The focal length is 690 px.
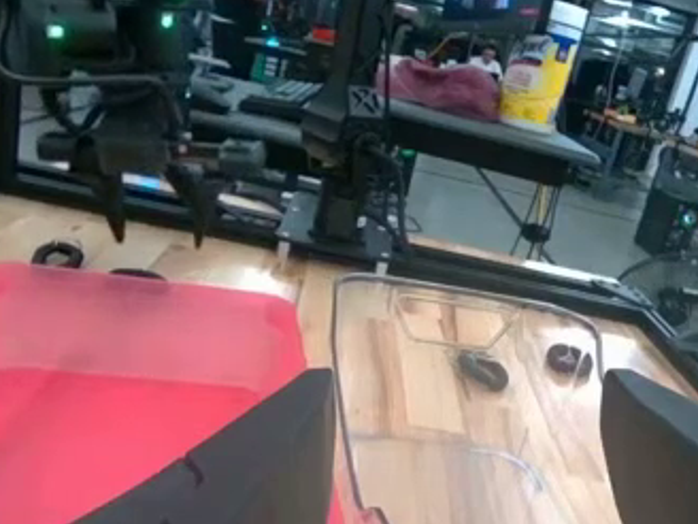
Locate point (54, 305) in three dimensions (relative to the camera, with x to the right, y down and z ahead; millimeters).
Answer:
(-178, 27, 437)

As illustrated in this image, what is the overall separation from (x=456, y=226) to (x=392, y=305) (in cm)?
235.2

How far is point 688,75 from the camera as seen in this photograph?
4.80 meters

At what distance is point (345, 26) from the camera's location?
0.69m

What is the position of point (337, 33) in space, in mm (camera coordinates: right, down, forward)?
(-10, -228, 698)

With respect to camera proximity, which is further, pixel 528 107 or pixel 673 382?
pixel 528 107

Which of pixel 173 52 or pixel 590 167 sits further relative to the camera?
pixel 590 167

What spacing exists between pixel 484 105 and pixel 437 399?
753 mm

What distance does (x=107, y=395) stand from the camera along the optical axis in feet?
1.44

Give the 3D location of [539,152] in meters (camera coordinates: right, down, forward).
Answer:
(0.305, -0.175, 1.083)

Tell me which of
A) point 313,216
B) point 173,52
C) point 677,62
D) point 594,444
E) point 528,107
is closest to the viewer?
point 594,444

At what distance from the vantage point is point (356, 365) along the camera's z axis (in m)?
0.55

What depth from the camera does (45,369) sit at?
45.0 cm

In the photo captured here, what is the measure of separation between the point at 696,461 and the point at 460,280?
71.5 centimetres

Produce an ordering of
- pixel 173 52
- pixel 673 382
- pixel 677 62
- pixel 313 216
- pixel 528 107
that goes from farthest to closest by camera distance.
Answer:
pixel 677 62, pixel 528 107, pixel 313 216, pixel 673 382, pixel 173 52

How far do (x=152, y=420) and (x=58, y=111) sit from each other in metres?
0.27

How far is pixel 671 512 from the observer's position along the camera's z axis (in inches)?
3.15

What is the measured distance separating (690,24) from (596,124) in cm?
100.8

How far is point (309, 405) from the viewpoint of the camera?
0.297 ft

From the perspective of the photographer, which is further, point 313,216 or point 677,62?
point 677,62

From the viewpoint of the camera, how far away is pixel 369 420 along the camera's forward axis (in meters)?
0.47

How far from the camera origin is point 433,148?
3.581ft

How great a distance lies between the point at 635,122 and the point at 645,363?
4.50 m
